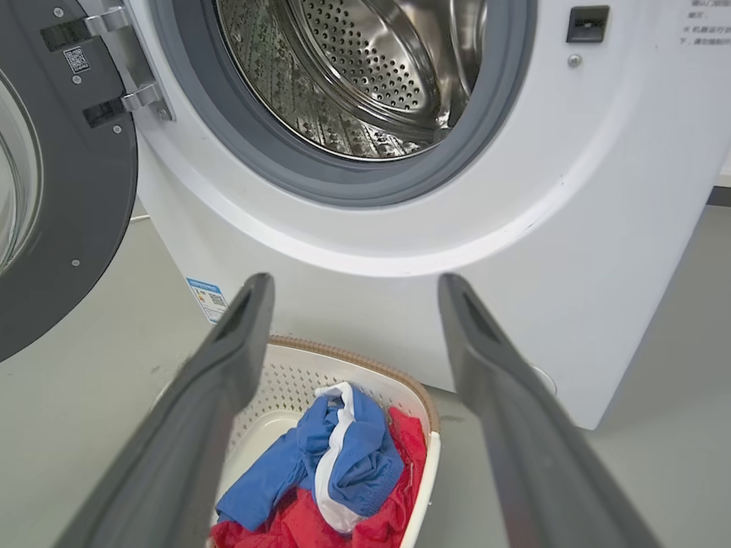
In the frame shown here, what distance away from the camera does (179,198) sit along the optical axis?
51.6cm

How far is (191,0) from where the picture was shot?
0.385 metres

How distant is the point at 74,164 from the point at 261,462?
38.9 cm

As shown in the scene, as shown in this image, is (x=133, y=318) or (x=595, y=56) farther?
(x=133, y=318)

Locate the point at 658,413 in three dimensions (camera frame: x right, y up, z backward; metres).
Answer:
(0.389, -0.186, -0.566)

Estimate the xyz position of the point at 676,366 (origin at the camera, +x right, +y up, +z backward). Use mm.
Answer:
(447, -133, -613)

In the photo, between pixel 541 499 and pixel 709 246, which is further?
pixel 709 246

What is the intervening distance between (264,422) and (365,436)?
237mm

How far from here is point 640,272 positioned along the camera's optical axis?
1.155ft

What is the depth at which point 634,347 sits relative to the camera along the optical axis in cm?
41.0

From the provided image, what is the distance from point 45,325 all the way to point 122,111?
246mm

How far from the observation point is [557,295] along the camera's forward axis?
1.314 ft

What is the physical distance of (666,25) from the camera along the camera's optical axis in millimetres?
236

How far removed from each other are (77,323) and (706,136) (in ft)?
3.307

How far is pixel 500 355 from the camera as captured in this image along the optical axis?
8.7 centimetres

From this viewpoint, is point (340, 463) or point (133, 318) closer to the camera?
point (340, 463)

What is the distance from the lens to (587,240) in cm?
35.0

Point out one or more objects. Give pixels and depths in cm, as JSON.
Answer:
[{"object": "washing machine door", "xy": [90, 172], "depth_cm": 40.6}]
